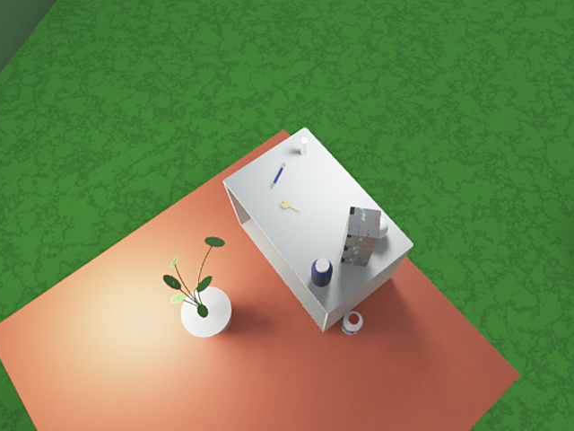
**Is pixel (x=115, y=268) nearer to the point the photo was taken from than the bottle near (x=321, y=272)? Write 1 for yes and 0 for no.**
0

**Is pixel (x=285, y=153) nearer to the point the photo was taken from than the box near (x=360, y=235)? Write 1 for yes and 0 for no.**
0

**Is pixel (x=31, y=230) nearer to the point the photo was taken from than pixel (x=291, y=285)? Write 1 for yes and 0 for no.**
0

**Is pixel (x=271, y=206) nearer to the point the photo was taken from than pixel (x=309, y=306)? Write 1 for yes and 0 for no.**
1

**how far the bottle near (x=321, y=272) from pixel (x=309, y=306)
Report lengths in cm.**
41.3 cm

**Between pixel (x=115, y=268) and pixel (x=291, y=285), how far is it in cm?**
58.5 cm

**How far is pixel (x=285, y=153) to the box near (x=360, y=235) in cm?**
42.0 cm

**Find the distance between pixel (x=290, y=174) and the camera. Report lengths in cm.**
114.6 cm

